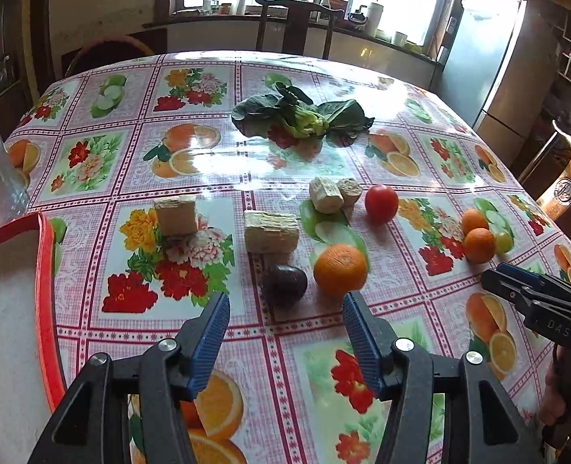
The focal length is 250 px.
**Say which is nearer to the lens: the surface at 194,90 or the surface at 256,276.**
The surface at 256,276

**Estimate the distance that separates the surface at 230,218 and the surface at 256,276.**
52 mm

**What distance separates the surface at 229,333 from the camera?**
135 mm

**So how far away from us is the surface at 230,218 in this picture?**
188 mm

**Please give distance of the surface at 229,333 from the surface at 225,239.**
68 mm

